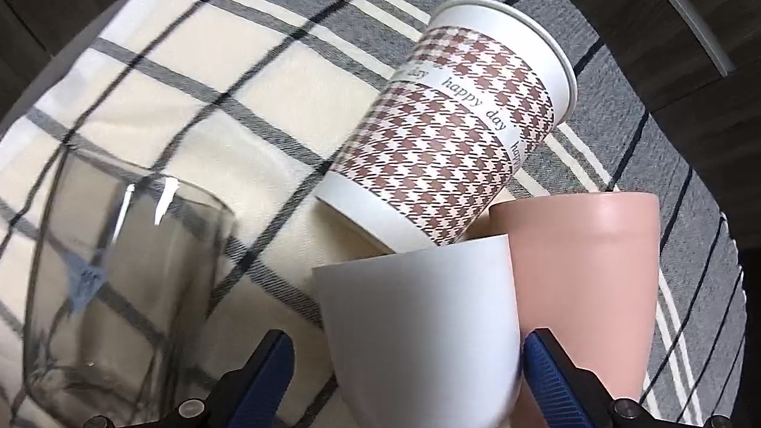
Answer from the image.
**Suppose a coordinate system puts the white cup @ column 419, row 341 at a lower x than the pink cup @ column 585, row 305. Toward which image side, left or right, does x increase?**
right

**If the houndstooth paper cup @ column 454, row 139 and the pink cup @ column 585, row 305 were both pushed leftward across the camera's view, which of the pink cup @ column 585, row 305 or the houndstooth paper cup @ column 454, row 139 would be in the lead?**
the houndstooth paper cup

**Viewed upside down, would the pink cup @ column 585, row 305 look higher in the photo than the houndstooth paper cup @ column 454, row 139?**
yes

